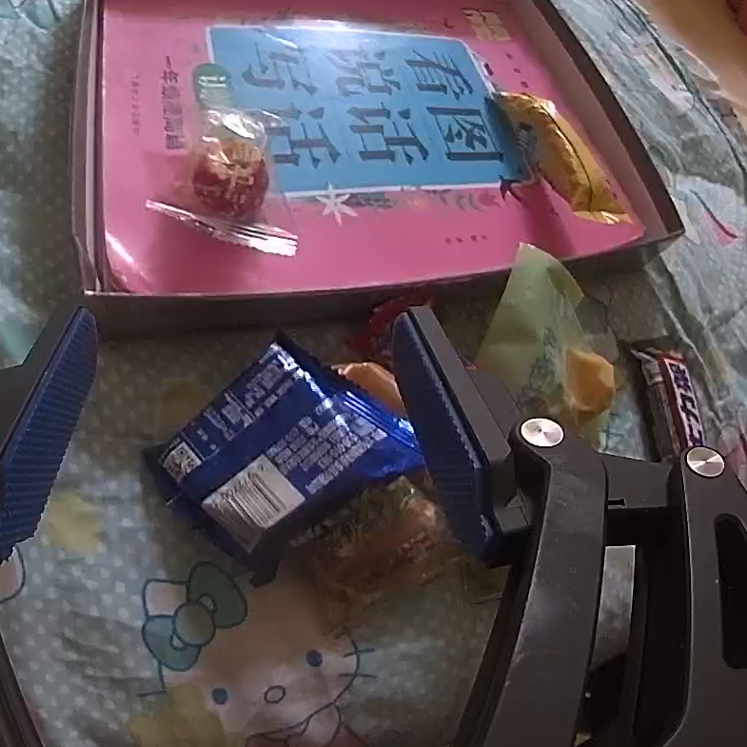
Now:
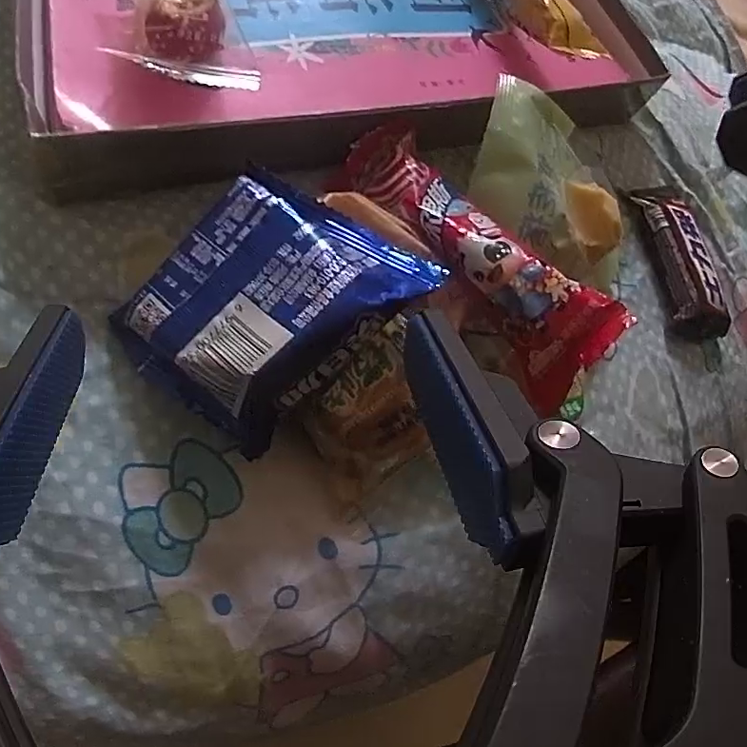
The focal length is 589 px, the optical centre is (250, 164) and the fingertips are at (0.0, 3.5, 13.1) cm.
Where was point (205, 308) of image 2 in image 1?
[231, 464]
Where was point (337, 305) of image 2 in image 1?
[345, 477]
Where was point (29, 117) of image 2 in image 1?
[82, 269]
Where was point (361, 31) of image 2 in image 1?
[395, 184]
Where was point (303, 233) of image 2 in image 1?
[322, 408]
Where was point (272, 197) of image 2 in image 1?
[299, 369]
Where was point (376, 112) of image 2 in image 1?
[399, 286]
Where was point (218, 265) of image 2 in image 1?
[245, 425]
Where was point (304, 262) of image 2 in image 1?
[320, 435]
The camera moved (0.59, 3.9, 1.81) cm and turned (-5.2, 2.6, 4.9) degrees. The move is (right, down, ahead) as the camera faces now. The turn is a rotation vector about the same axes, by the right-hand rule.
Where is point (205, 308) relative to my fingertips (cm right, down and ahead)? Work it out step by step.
In image 1: (231, 464)
Lens distortion: too large to triangulate
Depth by eye ≈ 15.4 cm
Right of the camera = (x − centre x) × depth / focal length = (205 − 250) × 15.4 / 589 = -1.2 cm
Down from the camera = (y − centre y) × depth / focal length = (308 − 164) × 15.4 / 589 = 3.8 cm
From the fingertips = (right, down, depth) − fingertips = (-1.2, 3.8, 15.4) − (0.0, 3.5, 13.1) = (-1.2, 0.3, 2.3) cm
Is that point where the fingertips would close? no
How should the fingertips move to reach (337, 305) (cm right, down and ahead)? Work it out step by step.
In image 1: (345, 477)
Lens distortion: too large to triangulate
Depth by eye ≈ 14.3 cm
Right of the camera = (x − centre x) × depth / focal length = (337 − 250) × 14.3 / 589 = 2.1 cm
Down from the camera = (y − centre y) × depth / focal length = (305 − 164) × 14.3 / 589 = 3.4 cm
From the fingertips = (right, down, depth) − fingertips = (2.1, 3.4, 14.3) − (0.0, 3.5, 13.1) = (2.1, -0.1, 1.2) cm
Is that point where the fingertips would close? maybe
